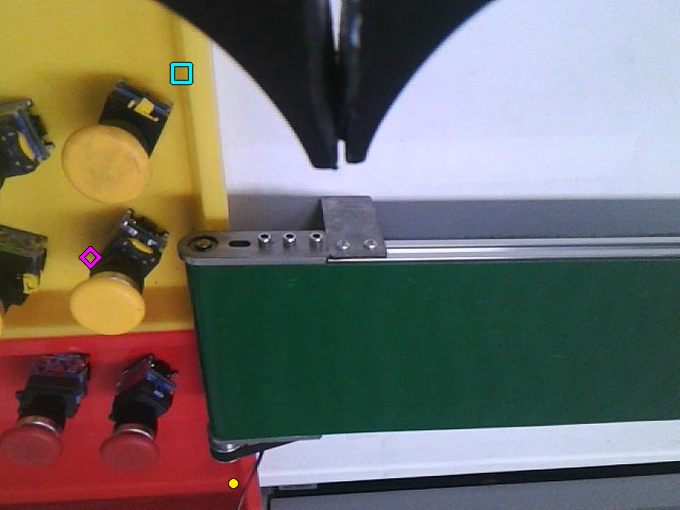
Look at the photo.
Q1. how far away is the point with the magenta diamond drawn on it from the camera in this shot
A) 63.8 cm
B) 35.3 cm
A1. B

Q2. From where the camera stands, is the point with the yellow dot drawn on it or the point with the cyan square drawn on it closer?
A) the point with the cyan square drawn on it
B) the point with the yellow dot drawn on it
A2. A

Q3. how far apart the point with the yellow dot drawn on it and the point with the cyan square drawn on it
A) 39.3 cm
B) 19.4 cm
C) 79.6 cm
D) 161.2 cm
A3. A

